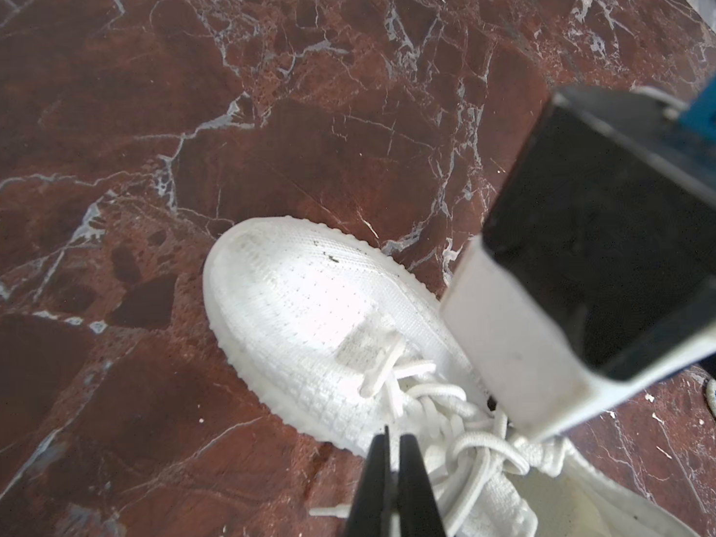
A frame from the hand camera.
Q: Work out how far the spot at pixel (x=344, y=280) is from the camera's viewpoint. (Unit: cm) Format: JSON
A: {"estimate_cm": 16.4}
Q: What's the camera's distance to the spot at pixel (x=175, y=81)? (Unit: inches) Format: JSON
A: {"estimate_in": 8.0}
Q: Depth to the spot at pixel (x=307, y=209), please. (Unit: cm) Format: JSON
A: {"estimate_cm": 20.2}
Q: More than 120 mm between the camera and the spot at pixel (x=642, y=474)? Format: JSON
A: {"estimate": true}
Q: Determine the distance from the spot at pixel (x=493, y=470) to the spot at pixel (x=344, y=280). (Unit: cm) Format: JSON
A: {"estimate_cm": 9.9}
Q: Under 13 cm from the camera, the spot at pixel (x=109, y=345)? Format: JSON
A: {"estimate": false}
